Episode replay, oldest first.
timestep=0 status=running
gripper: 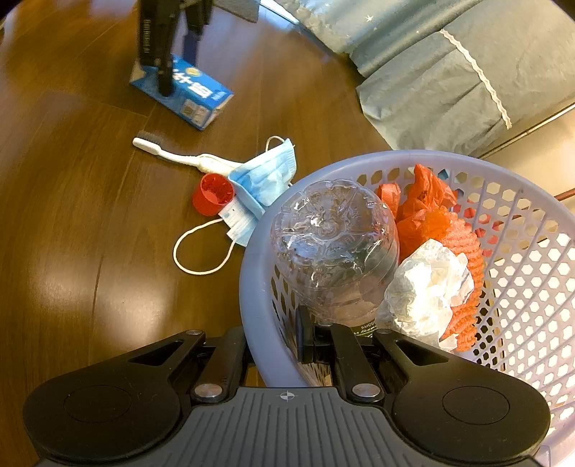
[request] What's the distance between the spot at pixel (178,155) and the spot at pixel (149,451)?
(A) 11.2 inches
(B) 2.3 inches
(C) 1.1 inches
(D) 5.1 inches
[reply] (A) 11.2 inches
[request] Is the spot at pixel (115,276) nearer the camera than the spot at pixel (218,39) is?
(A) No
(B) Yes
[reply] (B) Yes
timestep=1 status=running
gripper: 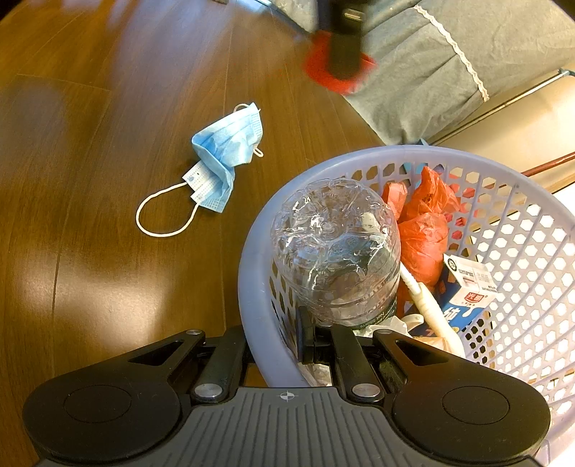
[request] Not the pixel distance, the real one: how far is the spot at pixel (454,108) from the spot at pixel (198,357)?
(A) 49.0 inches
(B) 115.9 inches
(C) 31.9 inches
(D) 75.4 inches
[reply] (C) 31.9 inches
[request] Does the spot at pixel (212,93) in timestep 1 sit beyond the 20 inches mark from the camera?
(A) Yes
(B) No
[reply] (B) No
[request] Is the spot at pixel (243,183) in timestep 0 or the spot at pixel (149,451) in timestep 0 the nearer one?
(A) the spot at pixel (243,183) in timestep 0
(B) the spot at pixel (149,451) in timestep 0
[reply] (B) the spot at pixel (149,451) in timestep 0
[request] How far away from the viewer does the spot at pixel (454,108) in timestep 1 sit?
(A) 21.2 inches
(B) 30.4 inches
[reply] (A) 21.2 inches
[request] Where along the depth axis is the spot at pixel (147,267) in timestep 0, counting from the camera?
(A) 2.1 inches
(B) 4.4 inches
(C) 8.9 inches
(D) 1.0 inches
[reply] (C) 8.9 inches
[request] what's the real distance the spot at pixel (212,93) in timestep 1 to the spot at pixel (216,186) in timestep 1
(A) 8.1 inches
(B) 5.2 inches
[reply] (B) 5.2 inches
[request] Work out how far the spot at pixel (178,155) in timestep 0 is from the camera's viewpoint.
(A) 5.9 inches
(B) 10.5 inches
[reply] (B) 10.5 inches
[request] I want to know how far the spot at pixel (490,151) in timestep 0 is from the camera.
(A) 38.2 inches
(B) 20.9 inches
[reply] (B) 20.9 inches
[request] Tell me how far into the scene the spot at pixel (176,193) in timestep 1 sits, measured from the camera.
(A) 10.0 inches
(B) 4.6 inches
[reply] (A) 10.0 inches
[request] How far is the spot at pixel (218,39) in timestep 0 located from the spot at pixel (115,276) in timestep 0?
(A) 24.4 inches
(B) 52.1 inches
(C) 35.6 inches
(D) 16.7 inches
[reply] (D) 16.7 inches
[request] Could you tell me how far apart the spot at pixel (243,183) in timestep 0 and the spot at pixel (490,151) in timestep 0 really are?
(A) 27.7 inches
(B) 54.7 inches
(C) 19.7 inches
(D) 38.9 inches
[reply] (A) 27.7 inches
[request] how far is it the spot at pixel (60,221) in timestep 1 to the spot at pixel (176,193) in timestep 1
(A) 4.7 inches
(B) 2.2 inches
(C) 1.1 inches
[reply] (A) 4.7 inches
